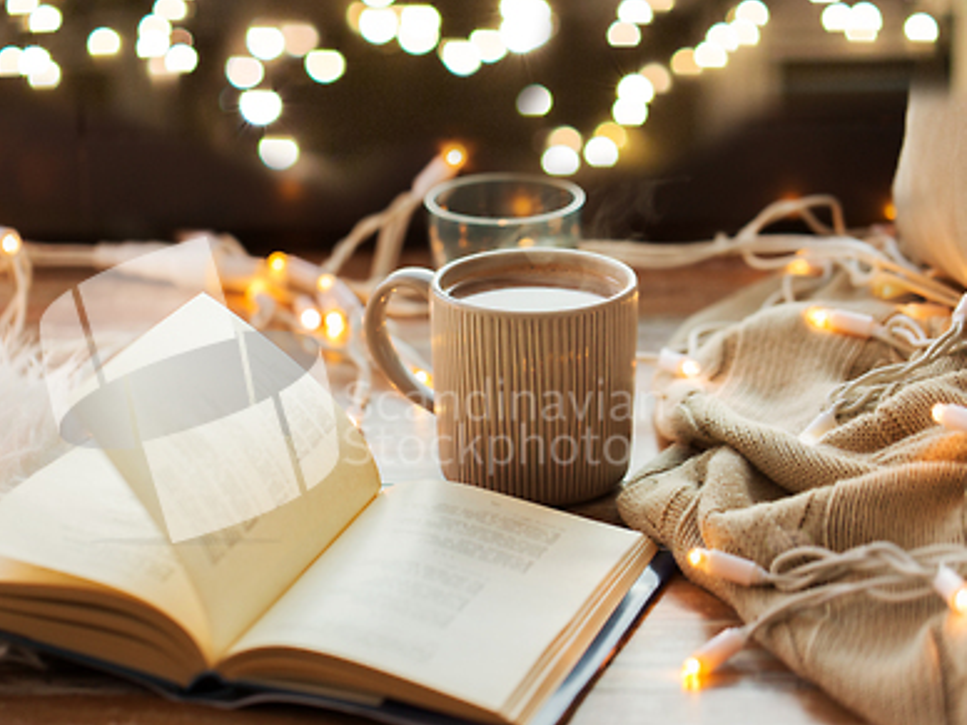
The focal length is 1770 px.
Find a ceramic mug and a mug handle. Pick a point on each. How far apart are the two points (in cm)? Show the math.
Ceramic mug: at (524, 369), depth: about 71.4 cm
Mug handle: at (385, 337), depth: about 78.1 cm
Gap in the image plane: about 5.7 cm
Depth gap = 78.1 - 71.4 = 6.7 cm
Total distance = sqrt(gap in the image plane^2 + depth gap^2) = sqrt(5.7^2 + 6.7^2) = 8.8 cm
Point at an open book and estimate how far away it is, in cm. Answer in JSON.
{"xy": [297, 569], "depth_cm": 68.0}
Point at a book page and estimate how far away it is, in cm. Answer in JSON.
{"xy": [447, 591], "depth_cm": 66.3}
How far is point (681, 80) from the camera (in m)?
0.97
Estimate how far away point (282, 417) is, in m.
0.72
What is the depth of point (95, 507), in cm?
68.1
